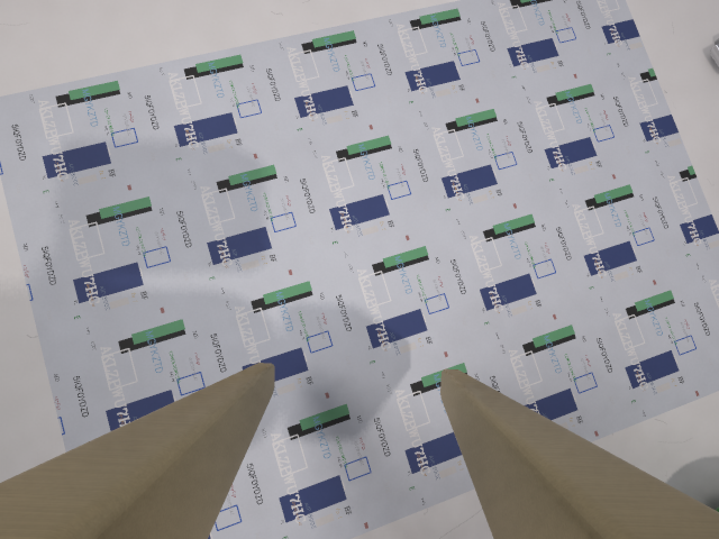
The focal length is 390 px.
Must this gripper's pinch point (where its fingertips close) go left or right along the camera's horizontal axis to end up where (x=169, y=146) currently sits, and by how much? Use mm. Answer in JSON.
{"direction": "left", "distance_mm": 79}

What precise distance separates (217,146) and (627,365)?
0.20 meters

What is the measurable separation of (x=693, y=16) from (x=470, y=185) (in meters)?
0.15

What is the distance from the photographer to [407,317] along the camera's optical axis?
16.7cm

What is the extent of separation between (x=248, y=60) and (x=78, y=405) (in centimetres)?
15.7

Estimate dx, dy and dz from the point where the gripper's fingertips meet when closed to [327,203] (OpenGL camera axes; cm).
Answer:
(-1.3, 6.5, -3.9)

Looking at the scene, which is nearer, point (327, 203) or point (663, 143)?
point (327, 203)

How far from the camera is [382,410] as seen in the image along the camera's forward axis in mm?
161

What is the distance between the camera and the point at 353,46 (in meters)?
0.18

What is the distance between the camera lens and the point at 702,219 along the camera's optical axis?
0.19 metres

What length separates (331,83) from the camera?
0.579ft

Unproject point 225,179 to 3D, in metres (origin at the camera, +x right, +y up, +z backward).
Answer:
(-0.057, 0.038, -0.166)

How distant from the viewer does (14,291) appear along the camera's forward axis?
0.15 metres

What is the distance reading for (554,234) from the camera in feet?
0.59

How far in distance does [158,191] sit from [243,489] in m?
0.12

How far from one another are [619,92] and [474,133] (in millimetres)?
78

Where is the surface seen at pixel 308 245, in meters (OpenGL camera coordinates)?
(-0.022, 0.010, -0.166)

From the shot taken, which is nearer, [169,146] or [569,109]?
[169,146]

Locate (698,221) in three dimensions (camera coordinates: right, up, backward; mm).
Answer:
(161, 23, -188)

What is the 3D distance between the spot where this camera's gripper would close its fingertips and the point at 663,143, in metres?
0.19

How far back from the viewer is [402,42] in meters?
0.18

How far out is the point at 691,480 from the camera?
0.17 meters

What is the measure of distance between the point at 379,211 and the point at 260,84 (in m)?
0.08
